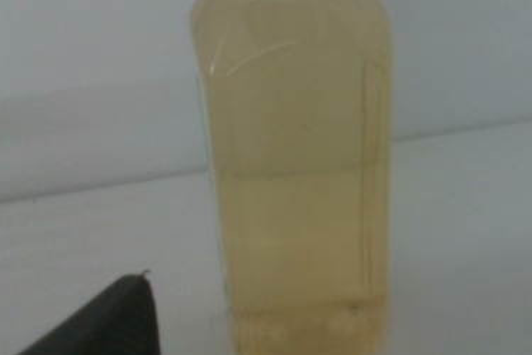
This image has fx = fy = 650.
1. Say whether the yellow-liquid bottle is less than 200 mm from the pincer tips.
yes
